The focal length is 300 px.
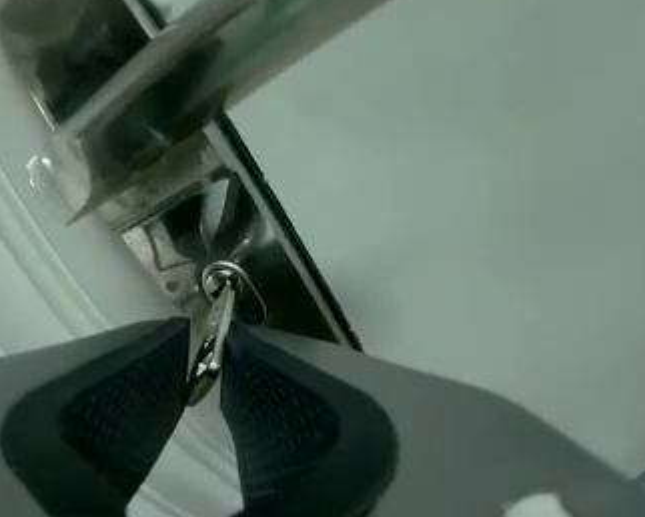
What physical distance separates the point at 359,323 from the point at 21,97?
211 mm

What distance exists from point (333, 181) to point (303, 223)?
2.2 centimetres

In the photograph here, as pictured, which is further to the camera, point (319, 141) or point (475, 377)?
point (475, 377)

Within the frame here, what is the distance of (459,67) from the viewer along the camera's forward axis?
106mm

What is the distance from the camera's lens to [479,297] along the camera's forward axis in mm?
167

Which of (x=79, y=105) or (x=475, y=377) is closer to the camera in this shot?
(x=79, y=105)

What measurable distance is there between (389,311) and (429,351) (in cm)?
4.3

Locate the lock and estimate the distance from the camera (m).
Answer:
(211, 219), 0.116 m

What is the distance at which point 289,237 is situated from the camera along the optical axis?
134 millimetres

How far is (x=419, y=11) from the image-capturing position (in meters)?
0.093

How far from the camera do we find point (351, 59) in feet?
0.329

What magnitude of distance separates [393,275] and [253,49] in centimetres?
12.6

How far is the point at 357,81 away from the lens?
105mm

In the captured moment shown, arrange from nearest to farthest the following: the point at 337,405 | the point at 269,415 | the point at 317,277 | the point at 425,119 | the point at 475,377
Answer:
the point at 337,405, the point at 269,415, the point at 425,119, the point at 317,277, the point at 475,377

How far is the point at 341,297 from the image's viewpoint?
155 millimetres

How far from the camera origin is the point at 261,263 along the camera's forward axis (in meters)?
0.129

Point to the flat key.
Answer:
(211, 347)

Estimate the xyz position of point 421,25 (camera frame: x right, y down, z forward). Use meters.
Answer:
(0.044, -0.083, 0.096)

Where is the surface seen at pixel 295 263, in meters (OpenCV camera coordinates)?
(-0.011, 0.002, 0.133)
